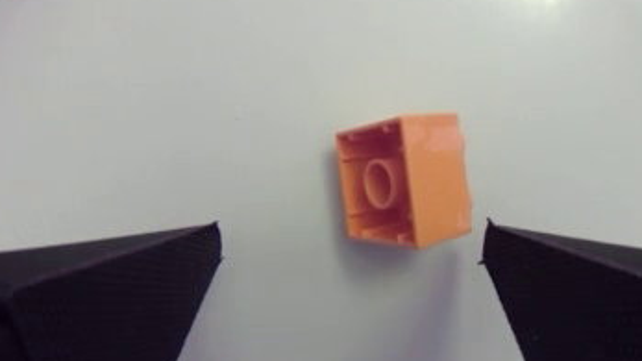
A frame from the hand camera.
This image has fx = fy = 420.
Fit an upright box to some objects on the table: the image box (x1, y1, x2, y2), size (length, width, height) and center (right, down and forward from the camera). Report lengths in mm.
1. orange toy block: [335, 113, 472, 248]; [32, 31, 33]; [21, 0, 112] mm

